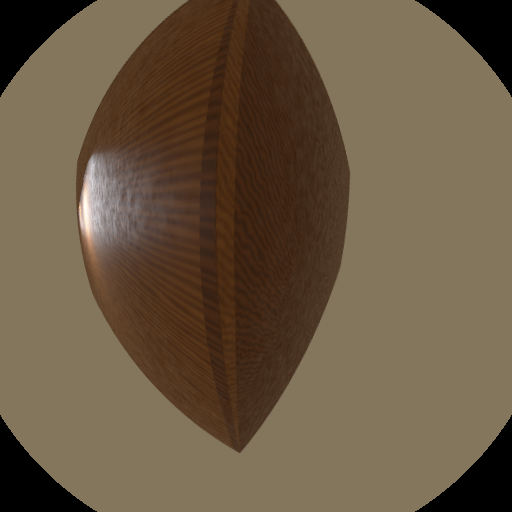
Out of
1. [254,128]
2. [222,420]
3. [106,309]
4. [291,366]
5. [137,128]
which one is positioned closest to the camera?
[254,128]

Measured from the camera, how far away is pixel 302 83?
1.939 feet

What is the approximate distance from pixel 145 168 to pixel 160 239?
0.236 meters

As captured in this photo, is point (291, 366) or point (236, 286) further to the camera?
point (291, 366)

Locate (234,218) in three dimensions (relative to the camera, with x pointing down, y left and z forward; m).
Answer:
(-0.081, 0.047, 0.387)

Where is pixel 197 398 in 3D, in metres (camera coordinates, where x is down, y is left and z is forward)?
(0.754, 0.310, 0.719)

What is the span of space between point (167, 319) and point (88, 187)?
1679 millimetres

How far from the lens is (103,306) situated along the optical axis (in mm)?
1904

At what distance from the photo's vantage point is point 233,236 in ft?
1.299

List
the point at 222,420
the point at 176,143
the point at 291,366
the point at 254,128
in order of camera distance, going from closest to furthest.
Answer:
the point at 176,143, the point at 254,128, the point at 222,420, the point at 291,366

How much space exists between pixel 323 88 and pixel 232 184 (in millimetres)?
1515

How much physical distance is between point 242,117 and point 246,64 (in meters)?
0.181

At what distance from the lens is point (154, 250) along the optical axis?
0.498 metres

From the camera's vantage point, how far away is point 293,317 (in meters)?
1.027

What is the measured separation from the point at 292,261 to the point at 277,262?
172 millimetres

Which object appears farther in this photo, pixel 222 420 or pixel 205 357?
pixel 222 420

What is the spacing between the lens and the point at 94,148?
2.968 ft

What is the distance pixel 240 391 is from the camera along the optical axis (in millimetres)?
589

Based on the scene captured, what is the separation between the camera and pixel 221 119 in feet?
0.924

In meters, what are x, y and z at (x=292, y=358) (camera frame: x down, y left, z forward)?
(0.887, -0.316, 1.380)

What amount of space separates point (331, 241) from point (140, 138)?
200.3 cm

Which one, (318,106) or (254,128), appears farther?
(318,106)

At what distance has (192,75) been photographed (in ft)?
0.906
